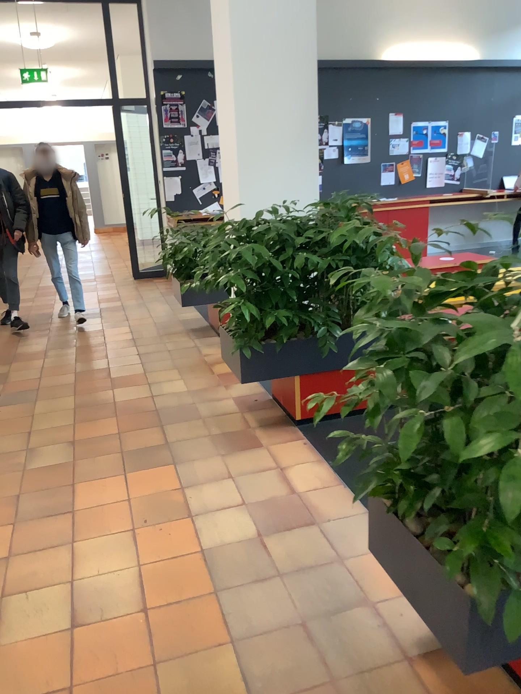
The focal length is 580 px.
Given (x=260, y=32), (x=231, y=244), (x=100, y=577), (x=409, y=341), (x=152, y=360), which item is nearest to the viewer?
(x=409, y=341)

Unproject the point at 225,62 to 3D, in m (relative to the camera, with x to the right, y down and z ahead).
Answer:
(-0.22, -1.78, 3.70)

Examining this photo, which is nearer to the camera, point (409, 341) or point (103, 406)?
point (409, 341)

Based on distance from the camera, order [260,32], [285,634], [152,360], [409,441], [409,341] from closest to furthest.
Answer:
[409,441] < [409,341] < [285,634] < [260,32] < [152,360]

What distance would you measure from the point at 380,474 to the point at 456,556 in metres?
0.35

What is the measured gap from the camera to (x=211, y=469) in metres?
2.95

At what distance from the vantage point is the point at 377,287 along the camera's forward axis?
4.57 ft

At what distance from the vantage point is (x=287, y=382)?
3389 mm

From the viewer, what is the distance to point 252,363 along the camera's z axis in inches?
130

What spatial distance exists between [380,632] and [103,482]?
155 cm

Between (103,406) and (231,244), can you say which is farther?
(103,406)

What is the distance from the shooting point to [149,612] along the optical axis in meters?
2.01

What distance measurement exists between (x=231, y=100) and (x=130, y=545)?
2.80 metres

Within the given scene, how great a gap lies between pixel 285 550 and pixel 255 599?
293 mm

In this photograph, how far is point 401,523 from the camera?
1583 mm

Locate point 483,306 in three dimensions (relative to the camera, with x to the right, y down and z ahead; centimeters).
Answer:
(53, -8, 137)

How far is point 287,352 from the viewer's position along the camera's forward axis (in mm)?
3312

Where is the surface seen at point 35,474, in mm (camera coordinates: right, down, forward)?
(-1155, 697, 2973)

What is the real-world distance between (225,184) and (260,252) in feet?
3.71

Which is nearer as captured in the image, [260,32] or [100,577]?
[100,577]

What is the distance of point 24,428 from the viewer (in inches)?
139

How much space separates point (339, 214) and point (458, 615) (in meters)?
2.37

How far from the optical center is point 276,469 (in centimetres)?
292
